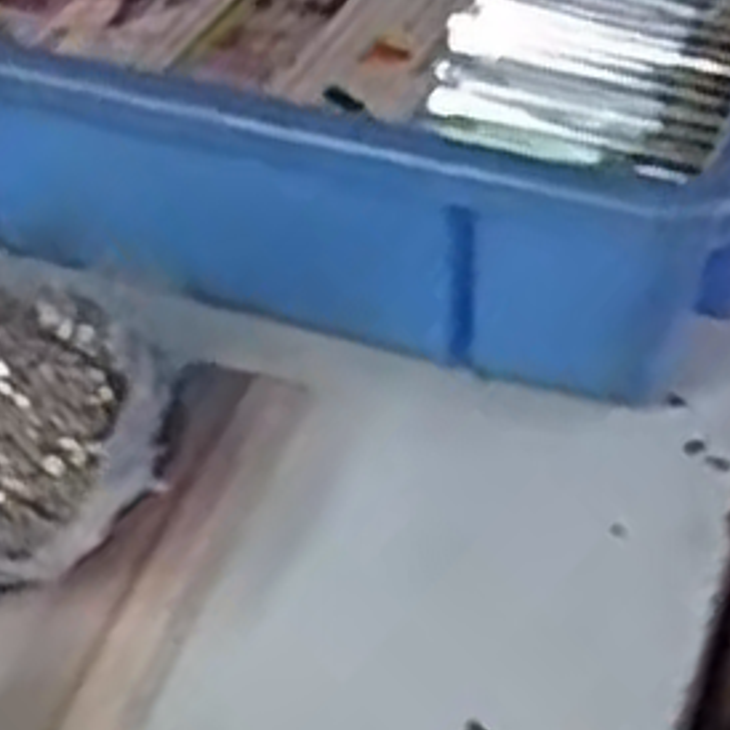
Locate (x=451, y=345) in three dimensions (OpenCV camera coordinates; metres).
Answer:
(0.023, -0.005, 0.484)

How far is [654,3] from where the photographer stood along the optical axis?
57.6 cm

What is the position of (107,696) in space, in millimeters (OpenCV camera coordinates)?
(-58, 75, 402)

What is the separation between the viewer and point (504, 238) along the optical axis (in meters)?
0.449

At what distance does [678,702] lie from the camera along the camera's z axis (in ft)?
1.348

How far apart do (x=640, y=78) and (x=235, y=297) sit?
0.492 ft

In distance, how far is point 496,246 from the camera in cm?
45.3

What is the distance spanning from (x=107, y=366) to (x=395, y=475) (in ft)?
0.272

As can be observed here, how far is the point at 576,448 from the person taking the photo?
18.59 inches

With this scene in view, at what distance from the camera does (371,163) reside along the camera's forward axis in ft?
1.459

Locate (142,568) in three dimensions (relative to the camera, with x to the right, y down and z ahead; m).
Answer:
(-0.054, 0.050, 0.433)

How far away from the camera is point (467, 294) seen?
1.542 feet

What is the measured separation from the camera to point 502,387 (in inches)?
19.09

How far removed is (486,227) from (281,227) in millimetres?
60

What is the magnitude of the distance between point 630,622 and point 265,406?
115 millimetres

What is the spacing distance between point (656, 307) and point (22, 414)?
0.532 ft

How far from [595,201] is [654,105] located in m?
0.143

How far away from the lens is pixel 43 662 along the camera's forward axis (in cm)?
41.2
